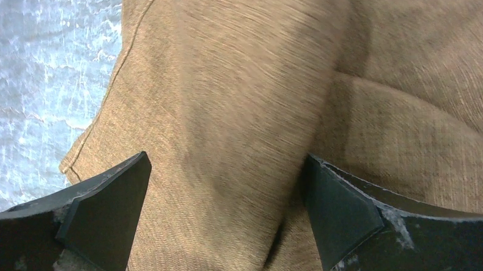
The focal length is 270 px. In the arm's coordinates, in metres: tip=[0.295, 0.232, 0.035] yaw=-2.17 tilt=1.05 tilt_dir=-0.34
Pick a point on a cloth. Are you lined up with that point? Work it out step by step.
Cloth: at (273, 71)
Going straight down, the gripper lands at: (223, 158)
Gap right in the image ≈ 0.038 m
Gap up in the image ≈ 0.035 m
Image right, in the arm's axes = (cos(yaw), sin(yaw)) = (cos(-2.17), sin(-2.17)) = (-0.564, -0.826)
Image up, in the arm's axes = (-sin(yaw), cos(yaw)) = (0.826, -0.564)
Move = gap right × image right + gap up × image up = 0.038 × (-0.564, -0.826) + 0.035 × (0.826, -0.564) = (0.007, -0.051) m
New position = tip + move = (0.295, 0.232) + (0.007, -0.051) = (0.302, 0.181) m
Length of the move = √(0.007² + (-0.051)²) = 0.051 m
Lined up (within 0.02 m)? 0.051 ≥ 0.02, so no
